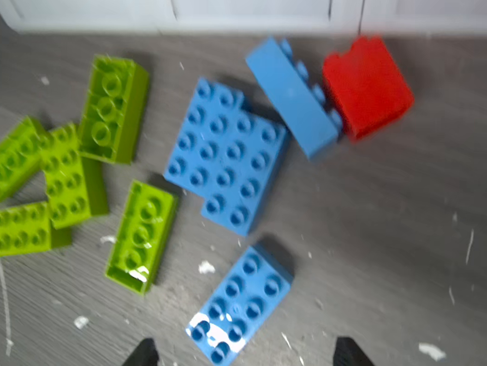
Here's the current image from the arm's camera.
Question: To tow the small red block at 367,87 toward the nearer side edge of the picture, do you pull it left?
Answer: No.

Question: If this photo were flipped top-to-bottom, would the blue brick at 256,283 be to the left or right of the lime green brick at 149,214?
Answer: Right.

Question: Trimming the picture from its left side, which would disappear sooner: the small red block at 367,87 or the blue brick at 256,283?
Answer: The blue brick.

